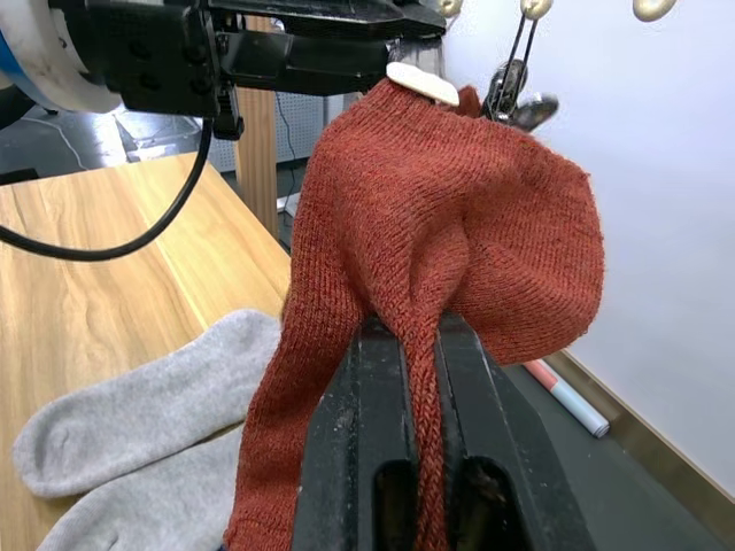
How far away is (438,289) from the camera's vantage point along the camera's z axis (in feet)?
0.283

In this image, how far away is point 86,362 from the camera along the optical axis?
350 millimetres

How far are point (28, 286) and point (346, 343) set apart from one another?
1.418ft

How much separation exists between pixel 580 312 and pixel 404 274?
0.156 feet

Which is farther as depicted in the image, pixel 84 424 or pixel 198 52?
pixel 84 424

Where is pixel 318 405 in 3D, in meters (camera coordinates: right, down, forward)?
(-0.008, 0.020, 0.068)

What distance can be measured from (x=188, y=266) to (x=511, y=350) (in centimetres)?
39.7

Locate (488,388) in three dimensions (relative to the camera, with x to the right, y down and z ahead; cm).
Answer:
(1.8, 1.7, 6.8)

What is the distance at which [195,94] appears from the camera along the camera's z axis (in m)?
0.149

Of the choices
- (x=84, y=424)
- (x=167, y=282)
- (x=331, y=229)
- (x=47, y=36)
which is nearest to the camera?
(x=331, y=229)

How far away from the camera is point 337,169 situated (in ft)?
0.322

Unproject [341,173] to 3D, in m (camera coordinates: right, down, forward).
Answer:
(-0.006, -0.022, 0.097)

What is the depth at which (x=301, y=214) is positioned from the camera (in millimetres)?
100

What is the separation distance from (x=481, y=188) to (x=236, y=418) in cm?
26.9

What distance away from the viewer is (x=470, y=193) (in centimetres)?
9.7

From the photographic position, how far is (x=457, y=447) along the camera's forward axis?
0.061 metres

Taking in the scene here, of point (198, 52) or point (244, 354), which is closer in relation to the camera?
point (198, 52)

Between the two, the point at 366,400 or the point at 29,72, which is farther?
the point at 29,72

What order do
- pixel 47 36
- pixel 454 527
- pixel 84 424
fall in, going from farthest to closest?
pixel 84 424, pixel 47 36, pixel 454 527

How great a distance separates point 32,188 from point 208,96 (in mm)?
503

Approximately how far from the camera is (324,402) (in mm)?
68

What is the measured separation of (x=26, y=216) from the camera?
18.83 inches
